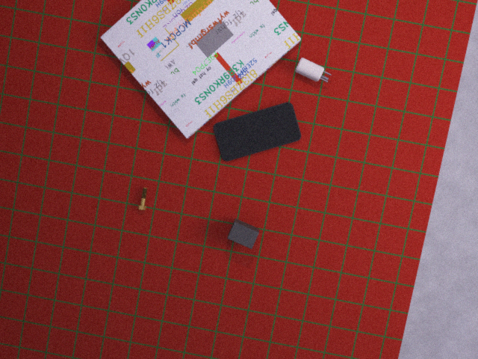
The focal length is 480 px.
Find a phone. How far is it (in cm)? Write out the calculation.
Location: (257, 132)
Edge pixels: (217, 143), (296, 120)
Apparent size = √((296 - 217)² + (143 - 120)²) = 82 px
Actual size ≈ 14.5 cm
Depth = focal length × actual size / apparent size = 480 × 14.5 / 82 = 84.9 cm
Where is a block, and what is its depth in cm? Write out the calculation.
Location: (243, 233)
Edge pixels: (230, 228), (255, 239)
Apparent size = √((255 - 230)² + (239 - 228)²) = 27 px
Actual size ≈ 4.6 cm
Depth = focal length × actual size / apparent size = 480 × 4.6 / 27 = 81.8 cm
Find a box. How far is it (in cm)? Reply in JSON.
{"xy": [199, 52], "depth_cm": 82.7}
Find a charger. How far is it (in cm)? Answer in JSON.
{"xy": [311, 70], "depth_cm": 81.5}
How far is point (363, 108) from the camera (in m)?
0.847
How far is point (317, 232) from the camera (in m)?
0.866
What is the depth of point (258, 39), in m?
0.823
